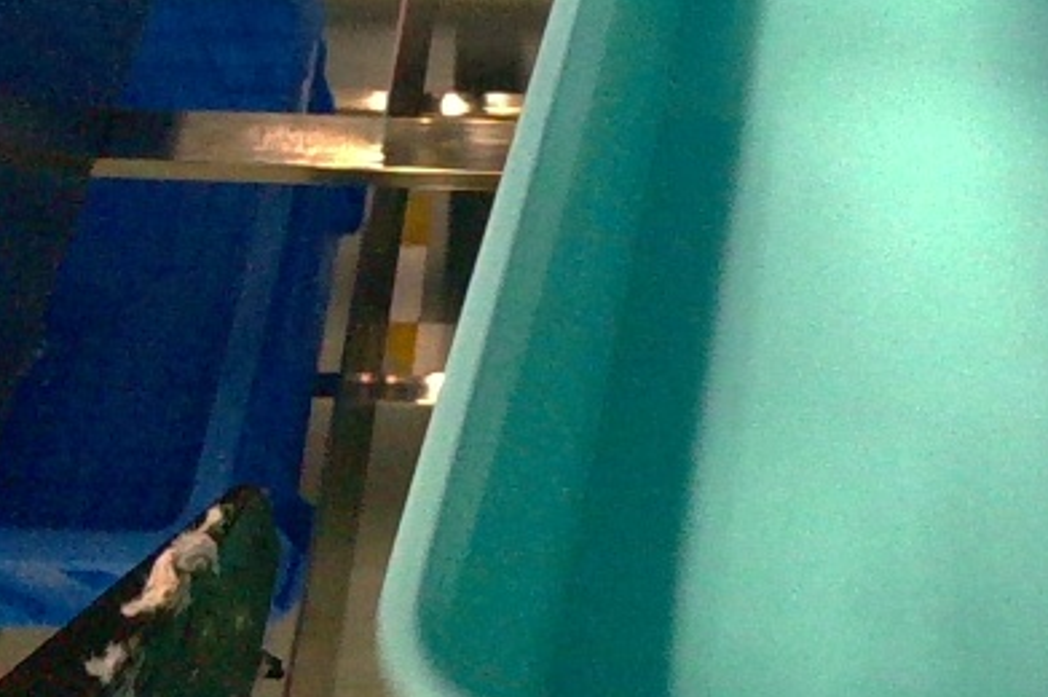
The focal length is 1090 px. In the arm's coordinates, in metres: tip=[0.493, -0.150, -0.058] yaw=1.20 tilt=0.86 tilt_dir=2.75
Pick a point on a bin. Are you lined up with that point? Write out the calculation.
Bin: at (963, 280)
Spot straight below the gripper: (675, 587)
Gap right in the image ~ 0.071 m
Gap up in the image ~ 0.068 m
Image right, in the arm's axes = (cos(yaw), sin(yaw)) = (cos(1.20), sin(1.20)) = (0.362, 0.932)
Image up, in the arm's axes = (-sin(yaw), cos(yaw)) = (-0.932, 0.362)
Move = gap right * image right + gap up * image up = 0.071 * (0.362, 0.932) + 0.068 * (-0.932, 0.362) = (-0.038, 0.091) m
New position = tip + move = (0.493, -0.150) + (-0.038, 0.091) = (0.455, -0.059) m
Distance to move = sqrt((-0.038)**2 + 0.091**2) = 0.099 m
Lined up (within 0.02 m)? 0.099 >= 0.02, so no
